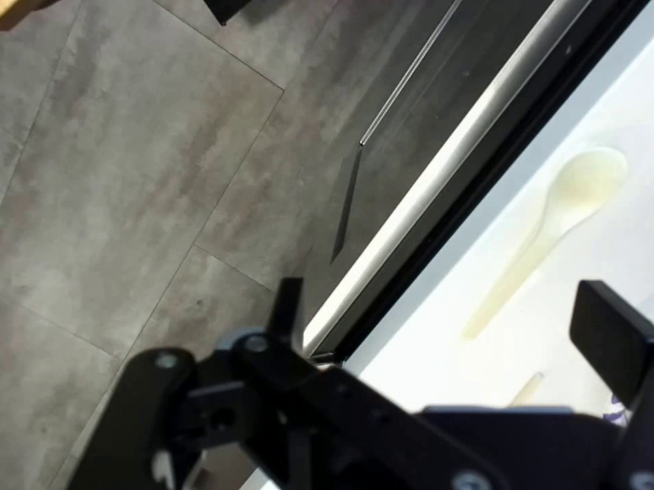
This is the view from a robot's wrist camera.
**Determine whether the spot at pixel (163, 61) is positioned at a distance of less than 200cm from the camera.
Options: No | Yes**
Yes

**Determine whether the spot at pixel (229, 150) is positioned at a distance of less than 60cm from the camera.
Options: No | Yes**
No

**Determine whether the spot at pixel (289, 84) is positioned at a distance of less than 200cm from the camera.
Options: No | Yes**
Yes

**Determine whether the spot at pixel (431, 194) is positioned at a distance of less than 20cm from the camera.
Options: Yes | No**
No

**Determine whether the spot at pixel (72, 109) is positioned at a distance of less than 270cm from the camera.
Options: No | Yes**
Yes

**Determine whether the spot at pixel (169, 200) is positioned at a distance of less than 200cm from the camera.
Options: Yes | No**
Yes

